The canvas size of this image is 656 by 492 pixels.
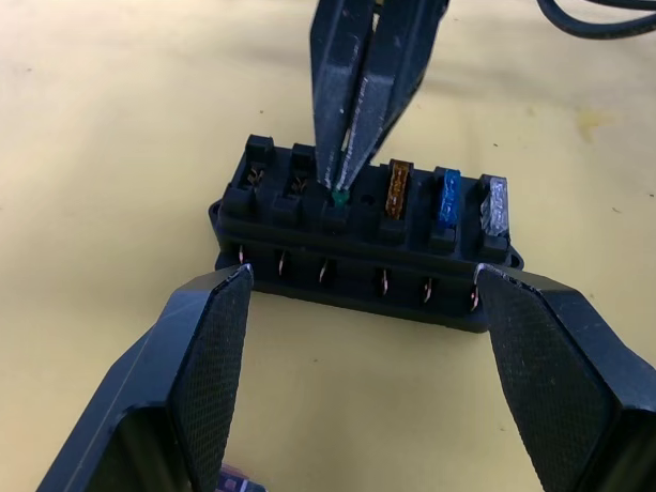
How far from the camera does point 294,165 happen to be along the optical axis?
5.55 inches

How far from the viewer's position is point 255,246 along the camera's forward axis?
0.136m

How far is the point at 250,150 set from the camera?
0.139 metres

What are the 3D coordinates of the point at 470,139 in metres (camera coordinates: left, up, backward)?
(-0.065, 0.049, -0.193)

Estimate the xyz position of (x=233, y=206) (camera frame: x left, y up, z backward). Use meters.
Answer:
(0.029, 0.012, -0.129)

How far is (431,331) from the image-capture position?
14.3 cm

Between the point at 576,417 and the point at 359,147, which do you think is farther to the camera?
the point at 359,147

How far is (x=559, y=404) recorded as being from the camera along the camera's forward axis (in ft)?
0.218

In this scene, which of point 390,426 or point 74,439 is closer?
point 74,439

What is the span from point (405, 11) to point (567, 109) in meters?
0.142

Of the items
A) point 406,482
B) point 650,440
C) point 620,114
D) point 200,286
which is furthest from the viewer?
point 620,114

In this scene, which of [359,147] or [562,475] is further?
[359,147]

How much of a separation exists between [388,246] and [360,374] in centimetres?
4.1

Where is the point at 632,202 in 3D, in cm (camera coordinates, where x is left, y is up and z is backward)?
(-12.8, 1.8, -17.7)

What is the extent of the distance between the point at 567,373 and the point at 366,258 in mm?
73

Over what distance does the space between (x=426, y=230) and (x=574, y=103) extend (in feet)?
0.462

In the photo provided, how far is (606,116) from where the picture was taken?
8.17 inches

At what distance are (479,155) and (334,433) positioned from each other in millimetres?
133

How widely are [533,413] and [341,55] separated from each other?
0.301 ft

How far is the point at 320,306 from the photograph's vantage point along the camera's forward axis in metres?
0.148

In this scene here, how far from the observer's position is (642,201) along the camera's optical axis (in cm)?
17.8

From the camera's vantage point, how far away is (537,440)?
7.3cm

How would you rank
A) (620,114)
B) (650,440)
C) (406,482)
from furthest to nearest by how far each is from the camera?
(620,114) → (406,482) → (650,440)
